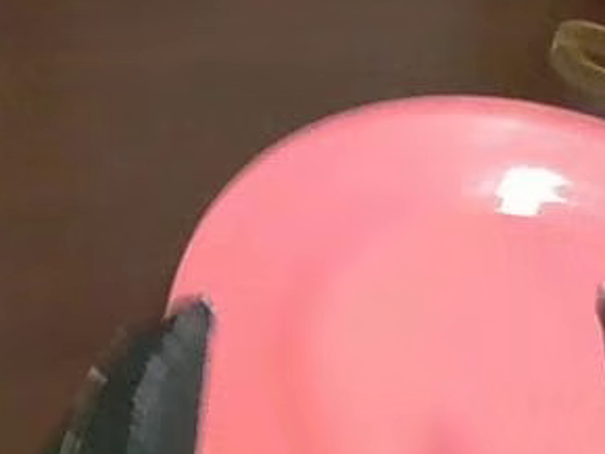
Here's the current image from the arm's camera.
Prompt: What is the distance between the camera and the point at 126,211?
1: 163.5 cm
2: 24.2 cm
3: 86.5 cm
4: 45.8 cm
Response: 2

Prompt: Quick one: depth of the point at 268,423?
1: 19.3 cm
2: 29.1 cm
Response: 1

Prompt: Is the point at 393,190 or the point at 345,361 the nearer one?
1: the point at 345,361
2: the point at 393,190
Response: 1

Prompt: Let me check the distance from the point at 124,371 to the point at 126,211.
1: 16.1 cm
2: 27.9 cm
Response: 1

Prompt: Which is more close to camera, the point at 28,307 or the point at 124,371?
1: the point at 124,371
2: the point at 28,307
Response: 1

